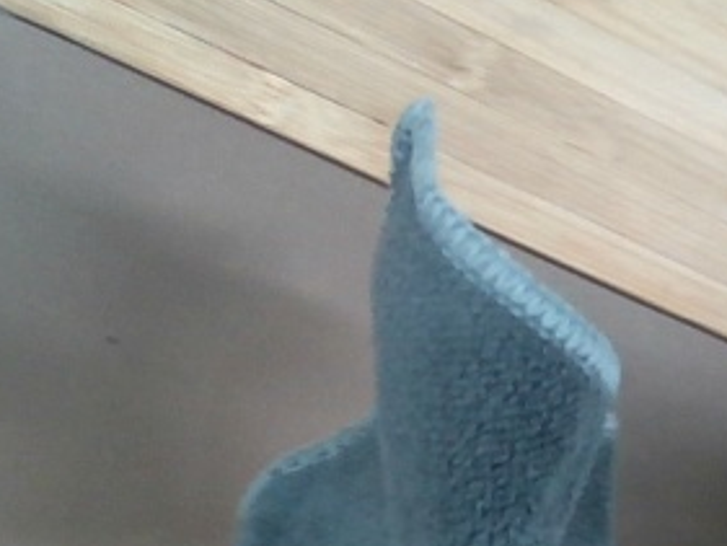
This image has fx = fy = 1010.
Prompt: When you look at this picture and think about how far things are from the camera, which would you say is nearer, pixel 485,78 or pixel 306,454?
Response: pixel 306,454

Prompt: How far off is pixel 485,78 from pixel 166,254? A rough figure will do.
Response: about 5 in

Prompt: what depth is pixel 166,254 at
A rough figure will do.
Response: about 15 in

Prompt: What's the range from the camera to pixel 490,342? A rough figure will do.
Response: about 6 in

Prompt: depth from camera for pixel 141,490
A rough figure will do.
Response: about 16 in

Prompt: Could you estimate how far pixel 76,239 is from the camera? A rough figure will do.
Response: about 15 in

